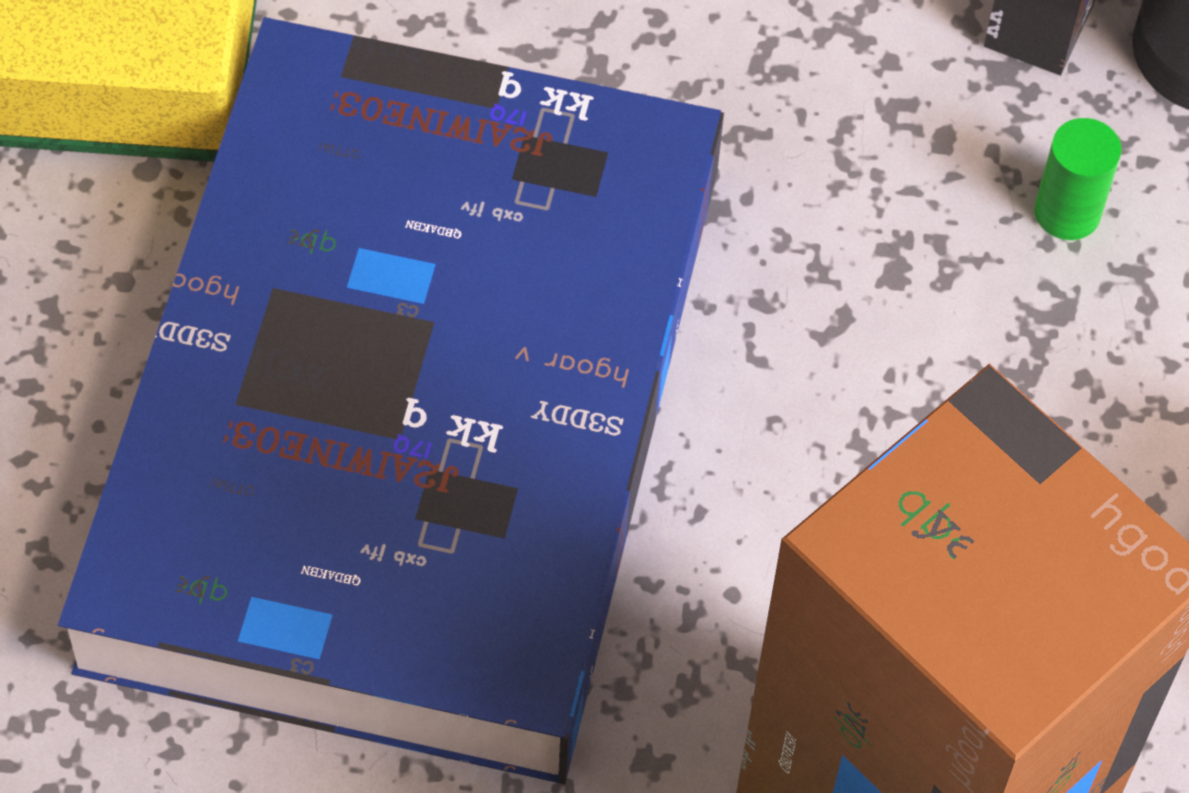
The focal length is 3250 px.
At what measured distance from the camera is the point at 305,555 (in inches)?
35.43

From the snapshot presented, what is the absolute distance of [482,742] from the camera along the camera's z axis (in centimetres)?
89.7

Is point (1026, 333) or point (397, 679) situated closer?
point (397, 679)

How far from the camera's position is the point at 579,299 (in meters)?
0.94

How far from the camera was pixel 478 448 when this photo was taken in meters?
0.92

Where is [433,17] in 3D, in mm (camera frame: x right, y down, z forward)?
(-51, -120, 1030)

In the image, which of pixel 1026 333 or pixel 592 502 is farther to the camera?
pixel 1026 333

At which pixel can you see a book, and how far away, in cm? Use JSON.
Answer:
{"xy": [400, 401], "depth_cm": 92.4}

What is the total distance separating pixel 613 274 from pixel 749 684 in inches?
4.96

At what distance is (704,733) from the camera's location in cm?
91.4

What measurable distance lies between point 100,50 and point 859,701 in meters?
0.35

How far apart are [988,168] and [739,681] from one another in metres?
0.19

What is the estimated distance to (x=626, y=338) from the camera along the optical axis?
0.94m

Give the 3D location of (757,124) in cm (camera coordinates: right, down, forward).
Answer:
(5.1, -8.5, 101.3)

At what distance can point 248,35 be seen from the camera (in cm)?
101.4

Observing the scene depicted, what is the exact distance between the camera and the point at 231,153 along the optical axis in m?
0.96

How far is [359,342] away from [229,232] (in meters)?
0.05
